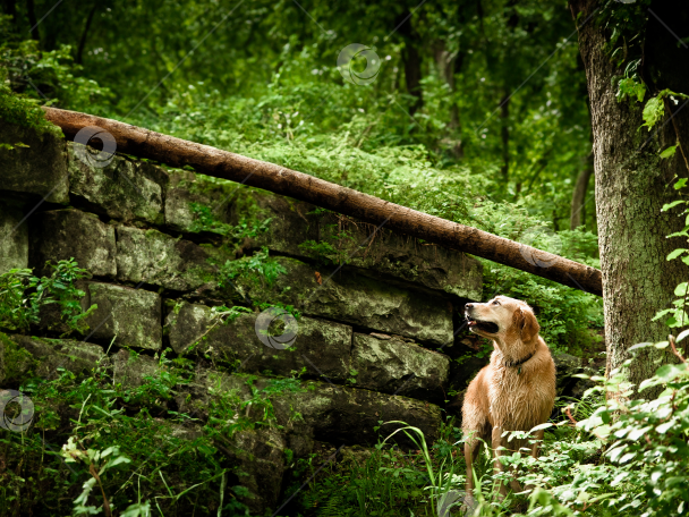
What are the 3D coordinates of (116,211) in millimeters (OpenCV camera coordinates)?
(-2155, -444, 5515)

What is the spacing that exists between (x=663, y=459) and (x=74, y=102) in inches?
308

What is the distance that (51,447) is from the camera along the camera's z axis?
3973 mm

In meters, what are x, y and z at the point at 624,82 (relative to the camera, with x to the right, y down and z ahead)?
(1.86, -1.17, 3.90)

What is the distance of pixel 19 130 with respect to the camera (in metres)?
5.07

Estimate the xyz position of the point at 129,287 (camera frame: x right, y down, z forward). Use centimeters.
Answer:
(-196, 26, 534)

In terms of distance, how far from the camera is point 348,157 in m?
7.43

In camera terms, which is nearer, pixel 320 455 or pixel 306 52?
pixel 320 455

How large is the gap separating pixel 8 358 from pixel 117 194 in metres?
1.80

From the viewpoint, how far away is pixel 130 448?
4038 millimetres

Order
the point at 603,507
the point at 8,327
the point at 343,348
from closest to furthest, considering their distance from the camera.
the point at 603,507
the point at 8,327
the point at 343,348

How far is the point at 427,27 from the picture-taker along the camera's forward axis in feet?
43.4

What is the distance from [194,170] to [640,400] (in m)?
4.52

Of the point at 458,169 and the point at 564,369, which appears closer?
the point at 564,369

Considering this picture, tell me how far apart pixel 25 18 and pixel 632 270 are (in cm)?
1076

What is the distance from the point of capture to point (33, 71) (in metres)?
7.46

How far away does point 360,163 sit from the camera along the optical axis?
722 centimetres

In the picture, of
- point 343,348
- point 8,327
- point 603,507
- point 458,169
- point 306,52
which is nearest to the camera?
point 603,507

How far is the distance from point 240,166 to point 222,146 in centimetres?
190

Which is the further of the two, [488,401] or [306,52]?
[306,52]

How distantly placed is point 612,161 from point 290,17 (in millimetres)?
10436

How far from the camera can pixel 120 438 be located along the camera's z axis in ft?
13.3

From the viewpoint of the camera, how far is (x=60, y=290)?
4881mm
